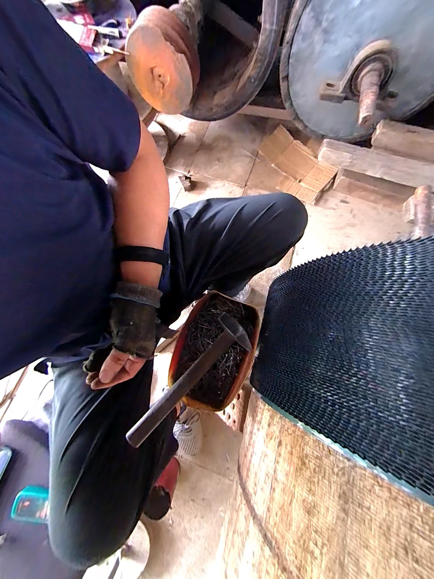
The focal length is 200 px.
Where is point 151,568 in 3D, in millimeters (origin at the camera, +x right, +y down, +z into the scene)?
(-192, 820, 583)

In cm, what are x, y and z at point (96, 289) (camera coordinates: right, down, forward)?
(-17.4, 0.0, 28.6)

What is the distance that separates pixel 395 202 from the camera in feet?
2.850

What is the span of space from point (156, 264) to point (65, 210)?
126 mm

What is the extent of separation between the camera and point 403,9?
596mm

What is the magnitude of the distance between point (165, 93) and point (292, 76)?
512 millimetres

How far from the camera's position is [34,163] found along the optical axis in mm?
170

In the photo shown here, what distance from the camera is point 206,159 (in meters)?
1.039

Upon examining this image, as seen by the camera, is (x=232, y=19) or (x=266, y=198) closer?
(x=266, y=198)

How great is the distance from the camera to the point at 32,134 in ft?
0.545

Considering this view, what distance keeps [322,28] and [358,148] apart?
0.400 meters

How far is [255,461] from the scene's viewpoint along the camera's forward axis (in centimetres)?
29.7

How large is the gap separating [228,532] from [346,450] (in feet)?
0.903

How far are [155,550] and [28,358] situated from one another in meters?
0.819

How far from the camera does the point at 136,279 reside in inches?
11.41

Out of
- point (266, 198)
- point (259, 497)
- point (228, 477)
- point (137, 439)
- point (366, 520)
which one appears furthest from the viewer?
point (228, 477)

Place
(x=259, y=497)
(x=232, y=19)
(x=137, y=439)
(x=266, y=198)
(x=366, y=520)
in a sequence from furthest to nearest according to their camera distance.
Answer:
(x=232, y=19) > (x=266, y=198) > (x=137, y=439) > (x=259, y=497) > (x=366, y=520)

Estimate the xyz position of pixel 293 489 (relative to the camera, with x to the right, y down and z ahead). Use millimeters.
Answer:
(86, 226, 224)

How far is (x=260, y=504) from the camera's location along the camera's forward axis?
0.257m

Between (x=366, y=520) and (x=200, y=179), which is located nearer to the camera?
(x=366, y=520)

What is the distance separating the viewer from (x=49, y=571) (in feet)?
1.215

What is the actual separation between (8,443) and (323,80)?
151.6 centimetres

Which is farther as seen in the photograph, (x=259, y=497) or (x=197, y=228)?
(x=197, y=228)
